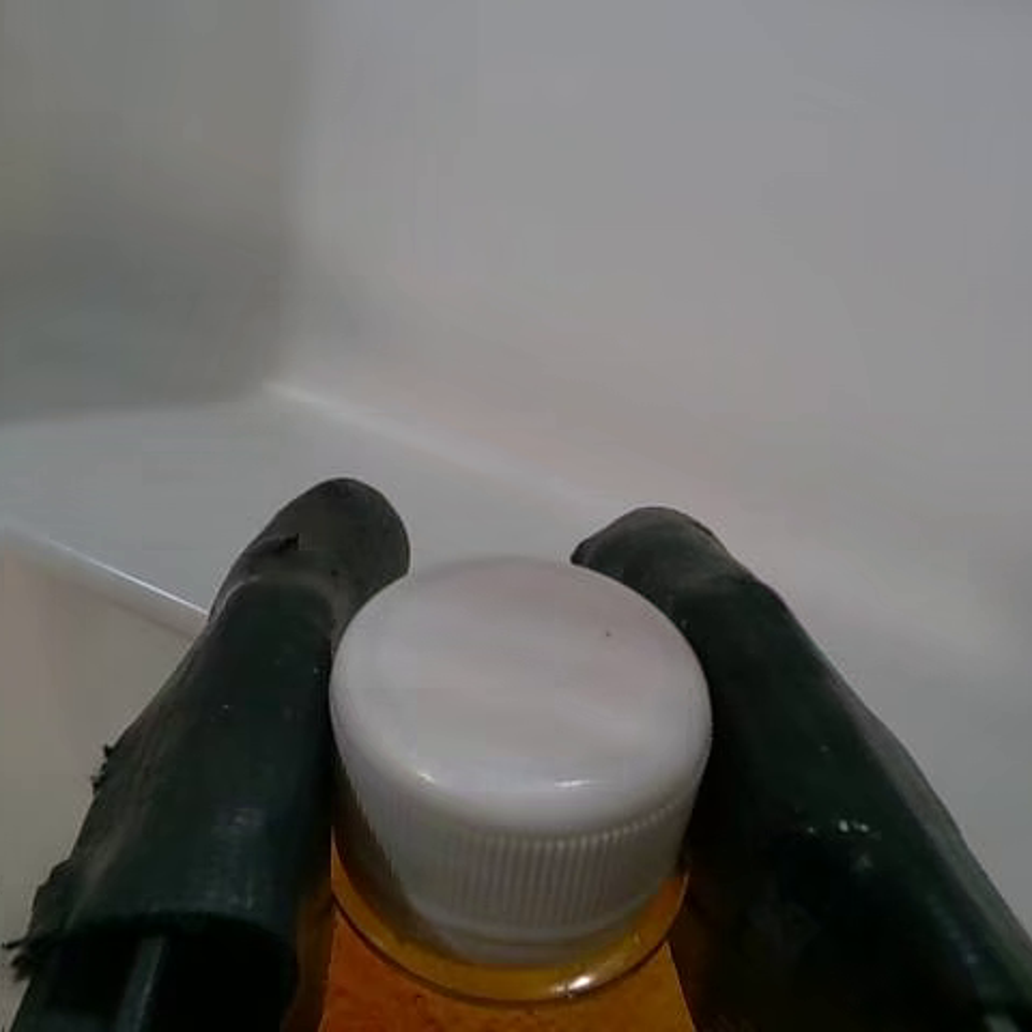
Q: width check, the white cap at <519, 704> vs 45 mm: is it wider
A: no
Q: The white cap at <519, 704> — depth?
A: The depth is 61 mm.
